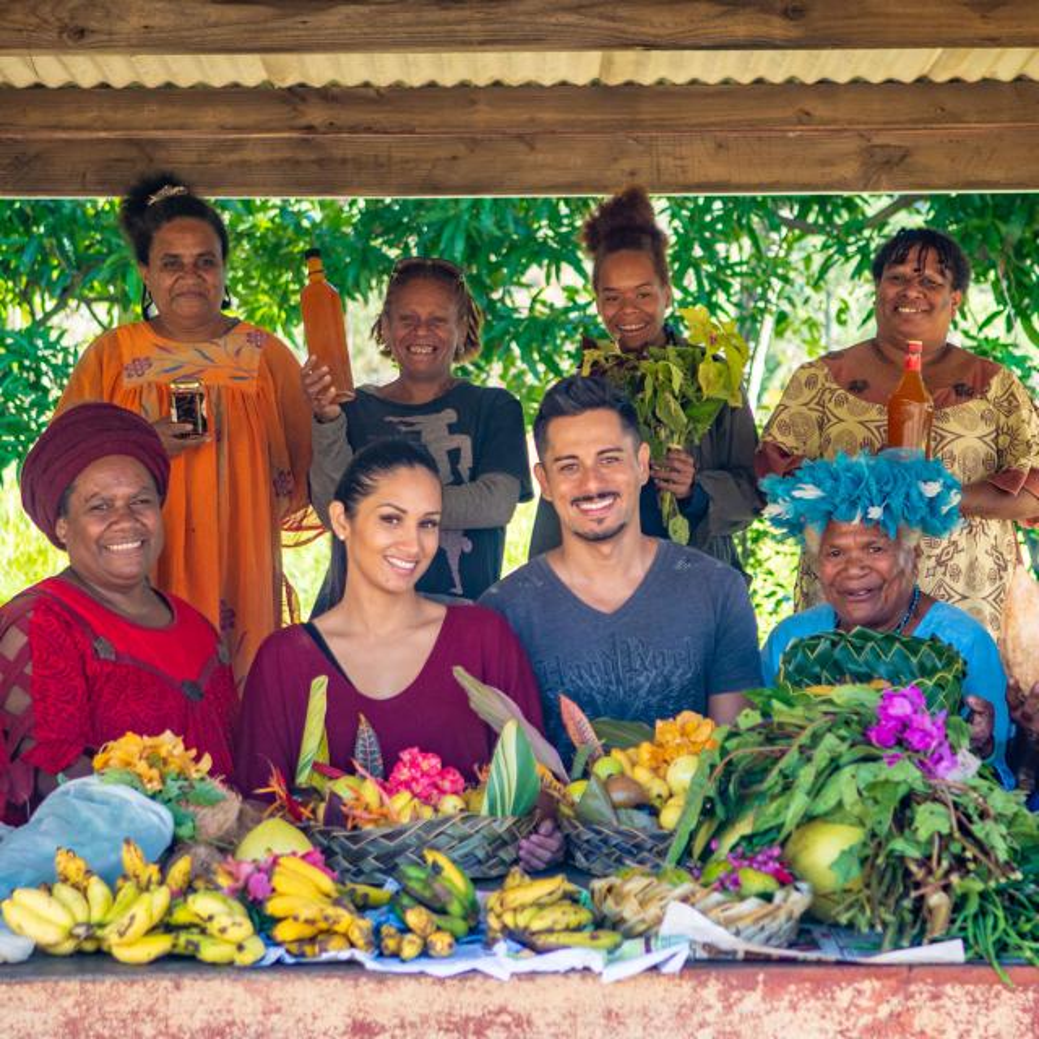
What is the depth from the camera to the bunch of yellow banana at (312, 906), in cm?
302.3
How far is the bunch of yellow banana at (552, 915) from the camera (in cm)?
305.1
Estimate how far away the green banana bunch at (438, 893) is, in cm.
311.7
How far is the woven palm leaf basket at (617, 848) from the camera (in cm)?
342.4
